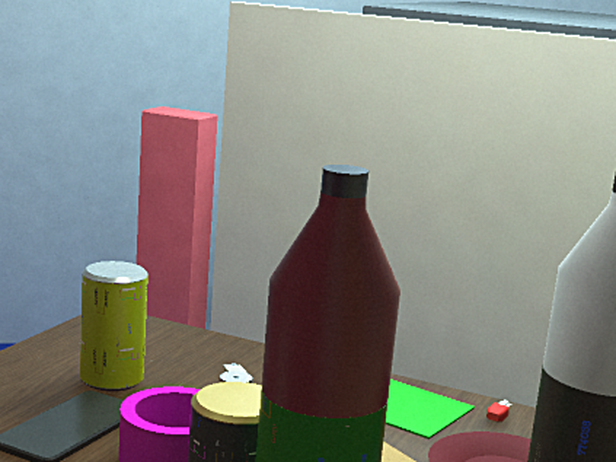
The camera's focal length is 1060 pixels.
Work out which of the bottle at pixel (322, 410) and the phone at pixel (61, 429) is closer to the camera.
bottle
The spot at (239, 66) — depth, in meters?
1.55
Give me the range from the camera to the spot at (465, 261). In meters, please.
1.46
